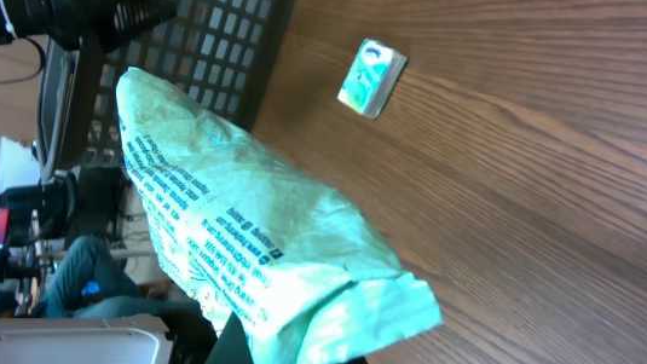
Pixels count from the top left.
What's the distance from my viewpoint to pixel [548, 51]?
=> About 32.5 centimeters.
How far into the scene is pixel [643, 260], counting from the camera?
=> About 27.1 centimeters.
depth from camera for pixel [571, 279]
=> About 29.9 centimeters.
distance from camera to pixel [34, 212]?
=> About 244.7 centimeters.
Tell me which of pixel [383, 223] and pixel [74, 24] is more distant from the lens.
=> Pixel [383, 223].
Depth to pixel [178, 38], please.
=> About 48.6 centimeters.
